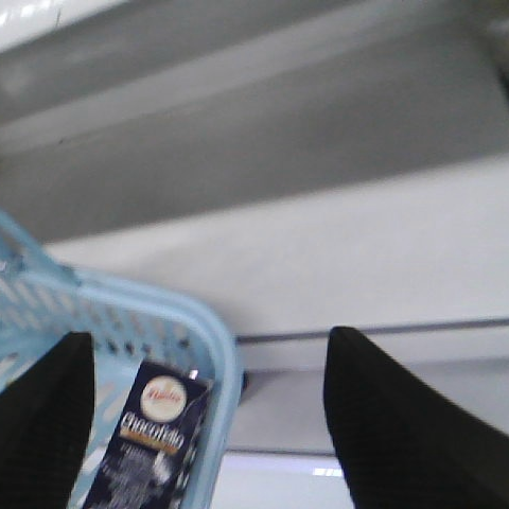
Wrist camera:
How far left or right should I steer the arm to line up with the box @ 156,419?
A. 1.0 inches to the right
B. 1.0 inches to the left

B

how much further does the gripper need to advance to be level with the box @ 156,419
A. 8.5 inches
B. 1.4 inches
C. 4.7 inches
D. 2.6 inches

C

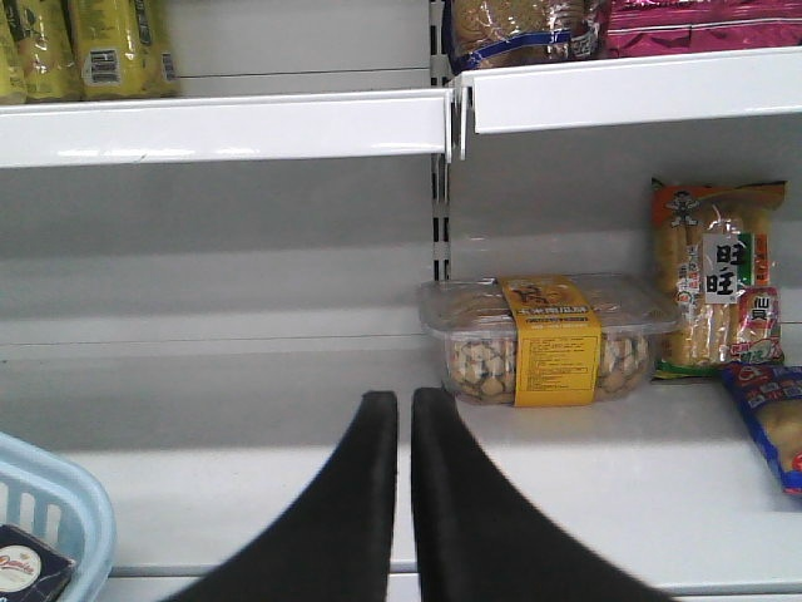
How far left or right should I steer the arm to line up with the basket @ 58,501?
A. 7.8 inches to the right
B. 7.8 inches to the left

B

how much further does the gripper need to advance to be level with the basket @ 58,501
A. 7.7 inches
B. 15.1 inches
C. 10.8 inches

A

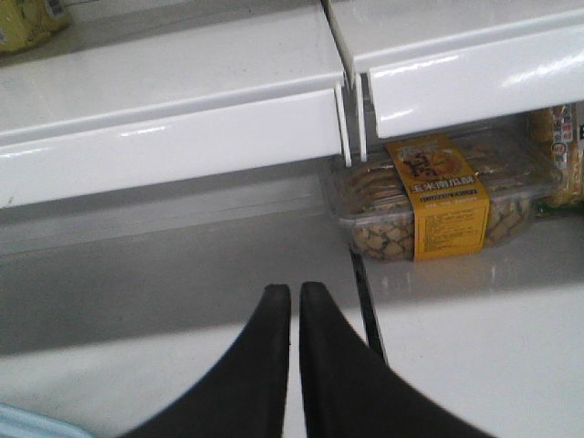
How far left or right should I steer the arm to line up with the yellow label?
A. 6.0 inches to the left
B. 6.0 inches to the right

B

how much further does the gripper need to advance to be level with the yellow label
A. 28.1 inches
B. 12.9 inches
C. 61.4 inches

B

